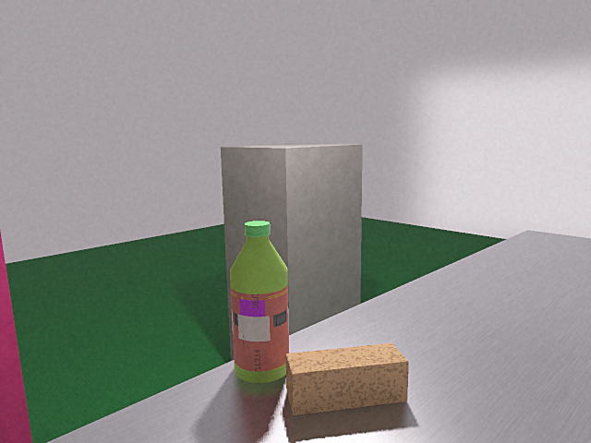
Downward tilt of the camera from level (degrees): 11
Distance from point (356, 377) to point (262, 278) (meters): 0.15
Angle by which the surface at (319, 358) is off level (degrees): 0
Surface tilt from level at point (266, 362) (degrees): 90
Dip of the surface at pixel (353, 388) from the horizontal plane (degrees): 90
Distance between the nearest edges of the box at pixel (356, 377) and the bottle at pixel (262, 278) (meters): 0.03
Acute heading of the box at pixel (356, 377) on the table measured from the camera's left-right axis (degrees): 10
